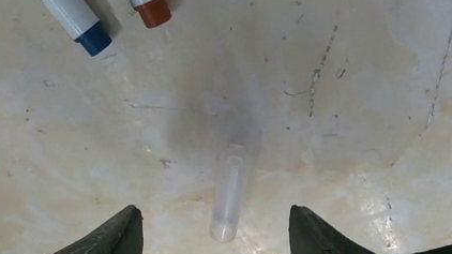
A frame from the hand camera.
- Give the along-axis distance from the fingertip plane to the blue cap at pixel column 94, row 40. Use centimeters. Roughly is fine.
- 3cm
- Work out how far left or right the blue cap at pixel column 94, row 40 is from the claw. Use centimeters. Roughly is fine.
- Left by 4cm
